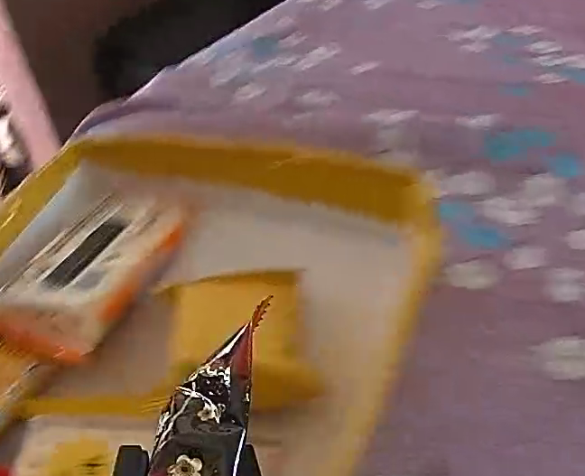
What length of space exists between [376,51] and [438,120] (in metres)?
0.163

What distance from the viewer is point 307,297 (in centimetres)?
25.7

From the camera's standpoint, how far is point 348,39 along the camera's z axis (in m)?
0.486

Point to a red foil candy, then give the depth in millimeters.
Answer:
(207,422), 109 millimeters

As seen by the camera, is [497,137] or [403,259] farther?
[497,137]

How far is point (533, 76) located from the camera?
1.329 ft

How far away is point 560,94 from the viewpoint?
14.93 inches

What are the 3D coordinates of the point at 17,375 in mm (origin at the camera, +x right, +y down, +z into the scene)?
(-118, 58, 214)

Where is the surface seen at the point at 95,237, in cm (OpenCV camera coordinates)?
(-9.9, -0.2, 26.9)

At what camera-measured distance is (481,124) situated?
319mm

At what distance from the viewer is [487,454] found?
19.2 centimetres

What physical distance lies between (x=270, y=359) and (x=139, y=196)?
14.7 centimetres

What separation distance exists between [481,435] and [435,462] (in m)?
0.022

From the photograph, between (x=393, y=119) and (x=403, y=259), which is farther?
(x=393, y=119)

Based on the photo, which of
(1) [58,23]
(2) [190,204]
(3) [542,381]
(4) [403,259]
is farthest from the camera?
(1) [58,23]

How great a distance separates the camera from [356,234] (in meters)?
0.282

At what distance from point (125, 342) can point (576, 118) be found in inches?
12.72

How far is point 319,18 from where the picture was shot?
52.8 centimetres
